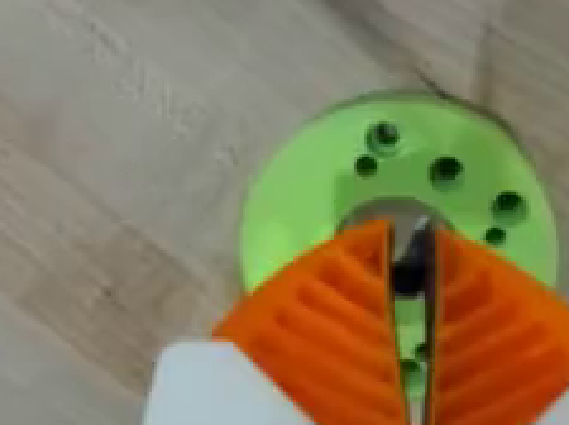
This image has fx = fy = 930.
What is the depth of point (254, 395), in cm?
15.3
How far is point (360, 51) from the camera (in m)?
0.26
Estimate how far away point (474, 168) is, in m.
0.25
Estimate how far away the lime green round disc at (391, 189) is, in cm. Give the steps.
Physical size ≈ 7.9 cm
Opposite edges: (252, 192), (541, 187)
Size in pixels = √((541 − 252)² + (192 − 187)²) = 289 px
Depth = focal length × physical size ÷ size in pixels = 930 × 7.9 ÷ 289 = 25.4 cm
